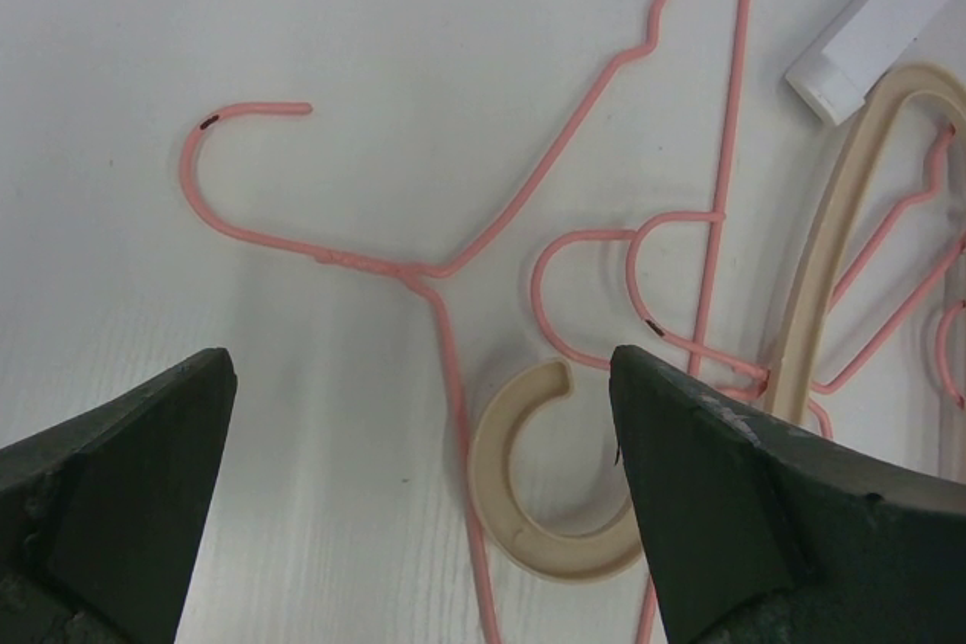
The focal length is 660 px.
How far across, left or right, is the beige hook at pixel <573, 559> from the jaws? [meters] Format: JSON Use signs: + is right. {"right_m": 0.053}
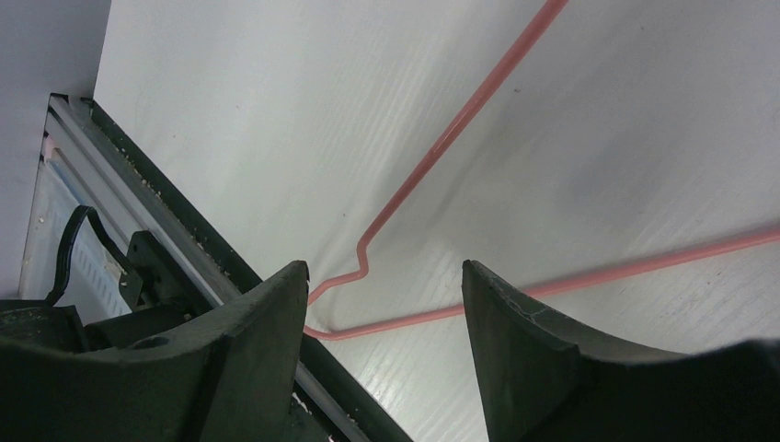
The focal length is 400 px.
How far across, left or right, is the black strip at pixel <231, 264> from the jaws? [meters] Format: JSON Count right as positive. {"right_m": -0.111}
